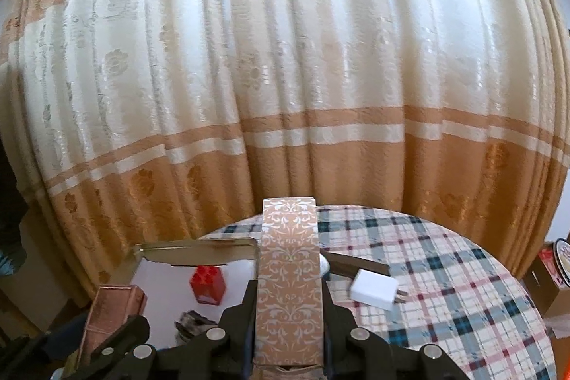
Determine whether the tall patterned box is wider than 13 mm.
Yes
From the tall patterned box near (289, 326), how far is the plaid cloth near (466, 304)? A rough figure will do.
Roughly 267 mm in a straight line.
